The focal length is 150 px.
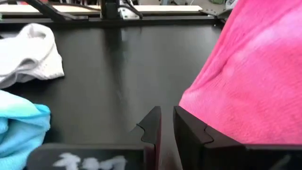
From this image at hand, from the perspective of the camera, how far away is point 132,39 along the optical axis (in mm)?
404

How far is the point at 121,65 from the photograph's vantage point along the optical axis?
32.6cm

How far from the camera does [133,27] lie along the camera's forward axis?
45.7cm

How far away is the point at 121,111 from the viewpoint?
0.24 metres

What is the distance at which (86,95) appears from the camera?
26.0 centimetres

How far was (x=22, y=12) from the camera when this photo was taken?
1.359 ft

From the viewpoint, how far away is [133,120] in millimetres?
235

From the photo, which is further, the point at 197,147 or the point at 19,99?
the point at 19,99

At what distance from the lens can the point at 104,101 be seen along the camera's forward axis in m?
0.26

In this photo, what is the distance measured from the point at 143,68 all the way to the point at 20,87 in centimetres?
22.3

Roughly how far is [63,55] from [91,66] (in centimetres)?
7.5

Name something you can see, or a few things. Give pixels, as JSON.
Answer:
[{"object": "pink towel", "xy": [250, 71]}]

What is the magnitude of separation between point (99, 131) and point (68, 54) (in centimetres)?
21.2

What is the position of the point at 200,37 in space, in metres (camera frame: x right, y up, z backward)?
(0.145, 0.143, -0.452)

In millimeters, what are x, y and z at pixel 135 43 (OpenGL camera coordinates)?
(-41, 108, -392)

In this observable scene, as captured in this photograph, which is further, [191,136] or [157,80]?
[157,80]

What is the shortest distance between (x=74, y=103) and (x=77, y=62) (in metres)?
0.11

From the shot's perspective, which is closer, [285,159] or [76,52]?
[285,159]
